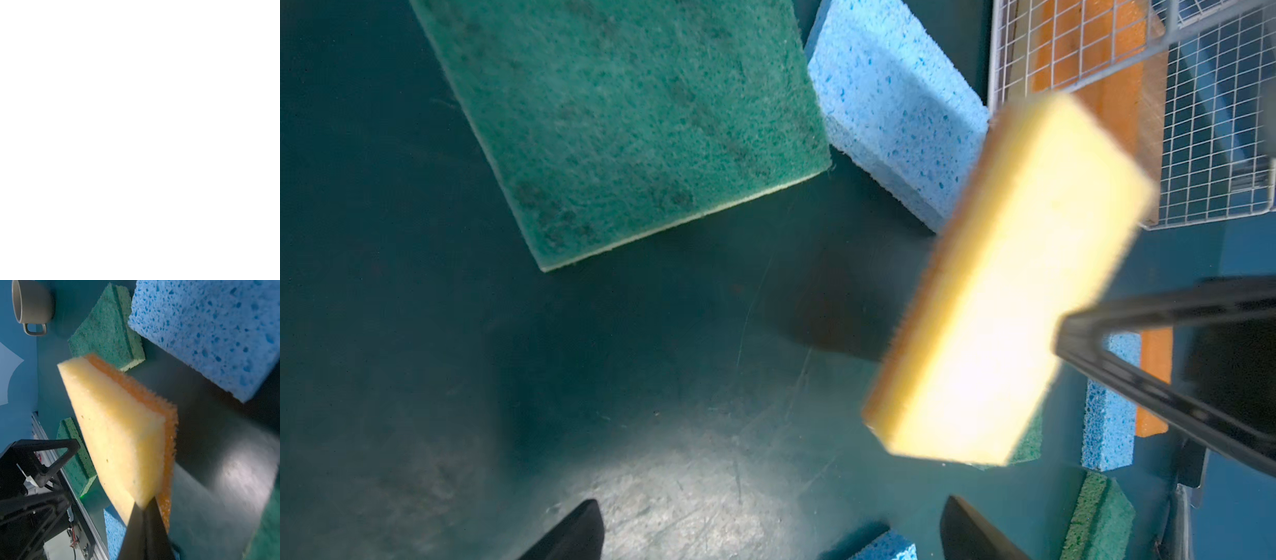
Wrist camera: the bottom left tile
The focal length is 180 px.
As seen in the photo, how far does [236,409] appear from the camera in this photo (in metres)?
0.119

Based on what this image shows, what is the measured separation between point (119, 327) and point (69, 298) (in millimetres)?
161

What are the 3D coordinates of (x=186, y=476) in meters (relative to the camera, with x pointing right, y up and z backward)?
(0.041, -0.046, -0.160)

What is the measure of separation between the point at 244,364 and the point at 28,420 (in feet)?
2.102

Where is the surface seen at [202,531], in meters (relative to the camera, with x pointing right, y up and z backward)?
(0.054, -0.089, -0.160)

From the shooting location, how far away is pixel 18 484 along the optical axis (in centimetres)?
21.5

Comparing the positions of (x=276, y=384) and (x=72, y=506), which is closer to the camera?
(x=276, y=384)

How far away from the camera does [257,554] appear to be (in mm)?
109

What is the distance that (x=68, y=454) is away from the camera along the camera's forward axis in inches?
9.42

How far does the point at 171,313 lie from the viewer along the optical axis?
12.5 centimetres

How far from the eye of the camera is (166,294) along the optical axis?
0.409 ft

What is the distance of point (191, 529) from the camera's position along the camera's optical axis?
0.554ft

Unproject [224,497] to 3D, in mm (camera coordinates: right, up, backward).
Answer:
(63, -54, -138)

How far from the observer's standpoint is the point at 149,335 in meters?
0.143

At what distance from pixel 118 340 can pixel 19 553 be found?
0.183 metres

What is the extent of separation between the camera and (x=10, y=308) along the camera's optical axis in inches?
15.50

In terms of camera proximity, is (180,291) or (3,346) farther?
(3,346)

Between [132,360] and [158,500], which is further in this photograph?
[132,360]

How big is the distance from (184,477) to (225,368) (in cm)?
9.5

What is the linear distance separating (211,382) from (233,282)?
2.22 inches

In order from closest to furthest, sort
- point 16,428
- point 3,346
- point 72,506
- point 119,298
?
point 119,298 < point 72,506 < point 3,346 < point 16,428

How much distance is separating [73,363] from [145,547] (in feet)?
0.327

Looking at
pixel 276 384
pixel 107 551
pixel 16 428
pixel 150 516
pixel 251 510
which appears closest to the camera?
pixel 150 516
